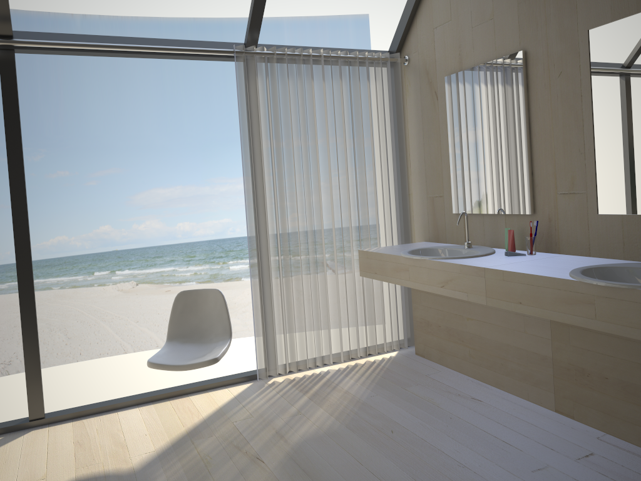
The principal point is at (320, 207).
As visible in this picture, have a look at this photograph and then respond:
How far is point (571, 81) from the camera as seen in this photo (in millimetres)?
2691

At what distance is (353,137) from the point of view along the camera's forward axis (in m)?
3.73

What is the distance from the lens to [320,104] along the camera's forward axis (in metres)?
3.64

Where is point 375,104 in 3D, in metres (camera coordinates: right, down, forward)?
(0.38, -0.70, 3.80)

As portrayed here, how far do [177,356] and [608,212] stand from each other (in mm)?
2215

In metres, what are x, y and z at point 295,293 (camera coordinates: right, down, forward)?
(-0.16, 0.56, 3.58)

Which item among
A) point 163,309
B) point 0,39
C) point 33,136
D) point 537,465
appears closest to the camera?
point 537,465

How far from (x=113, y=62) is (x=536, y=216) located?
12.0 meters

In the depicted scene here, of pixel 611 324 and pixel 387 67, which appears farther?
pixel 387 67

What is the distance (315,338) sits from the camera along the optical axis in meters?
3.65

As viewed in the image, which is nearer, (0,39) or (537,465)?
(537,465)

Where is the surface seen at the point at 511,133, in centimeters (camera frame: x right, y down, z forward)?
(105, -40, 304)

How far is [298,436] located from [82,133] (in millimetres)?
11562

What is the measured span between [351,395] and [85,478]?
1.43 metres

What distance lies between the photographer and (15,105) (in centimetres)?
299

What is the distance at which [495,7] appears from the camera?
10.2 feet

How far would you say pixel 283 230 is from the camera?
3.54 meters

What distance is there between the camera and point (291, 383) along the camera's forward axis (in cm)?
344

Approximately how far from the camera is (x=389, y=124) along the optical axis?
12.7 ft

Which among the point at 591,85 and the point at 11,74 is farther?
the point at 11,74

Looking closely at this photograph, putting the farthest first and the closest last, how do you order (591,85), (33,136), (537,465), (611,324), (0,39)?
(33,136), (0,39), (591,85), (537,465), (611,324)

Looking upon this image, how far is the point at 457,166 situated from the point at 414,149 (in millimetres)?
510

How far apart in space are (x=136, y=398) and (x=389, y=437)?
155 centimetres
